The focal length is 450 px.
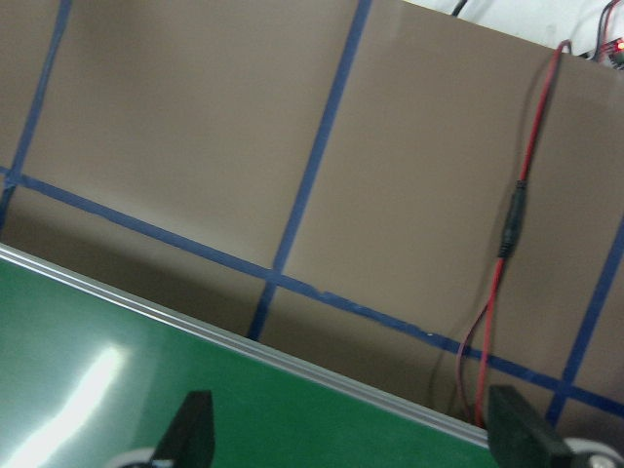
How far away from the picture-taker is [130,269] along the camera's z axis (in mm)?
382

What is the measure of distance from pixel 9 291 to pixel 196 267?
0.131 meters

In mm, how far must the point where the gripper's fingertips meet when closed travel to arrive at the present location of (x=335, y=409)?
143

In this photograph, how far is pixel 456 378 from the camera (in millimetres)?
353

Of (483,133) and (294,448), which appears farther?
(483,133)

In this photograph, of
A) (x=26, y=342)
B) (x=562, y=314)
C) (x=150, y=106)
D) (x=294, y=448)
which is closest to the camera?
(x=294, y=448)

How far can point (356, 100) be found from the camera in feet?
1.167

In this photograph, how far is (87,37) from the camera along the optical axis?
38.0cm

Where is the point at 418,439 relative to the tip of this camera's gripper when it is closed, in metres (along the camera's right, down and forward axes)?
(0.055, 0.072, 0.127)

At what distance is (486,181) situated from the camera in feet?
1.135

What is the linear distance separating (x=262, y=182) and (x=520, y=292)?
0.217 meters

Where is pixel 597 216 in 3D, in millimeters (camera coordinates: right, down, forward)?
(211, -13, 337)

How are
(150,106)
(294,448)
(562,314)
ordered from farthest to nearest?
(150,106)
(562,314)
(294,448)

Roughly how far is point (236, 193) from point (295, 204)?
5.0 centimetres

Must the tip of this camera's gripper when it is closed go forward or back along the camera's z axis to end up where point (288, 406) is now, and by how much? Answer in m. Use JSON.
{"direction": "forward", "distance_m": 0.137}

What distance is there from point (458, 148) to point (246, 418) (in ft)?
0.816

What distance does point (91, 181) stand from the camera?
384mm

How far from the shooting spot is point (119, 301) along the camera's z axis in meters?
0.310

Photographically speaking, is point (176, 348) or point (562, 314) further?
point (562, 314)

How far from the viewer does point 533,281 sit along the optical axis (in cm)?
34.3

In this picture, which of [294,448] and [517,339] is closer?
[294,448]

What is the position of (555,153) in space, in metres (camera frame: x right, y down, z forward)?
(0.181, -0.060, 0.339)

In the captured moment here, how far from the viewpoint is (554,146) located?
33.9cm

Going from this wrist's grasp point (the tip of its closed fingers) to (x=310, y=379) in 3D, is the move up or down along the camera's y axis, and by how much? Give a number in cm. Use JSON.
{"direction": "down", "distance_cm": 3.7}

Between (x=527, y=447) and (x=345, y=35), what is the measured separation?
1.047 ft

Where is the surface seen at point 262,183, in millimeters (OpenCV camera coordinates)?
(-41, -41, 367)

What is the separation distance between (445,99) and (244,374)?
24.9cm
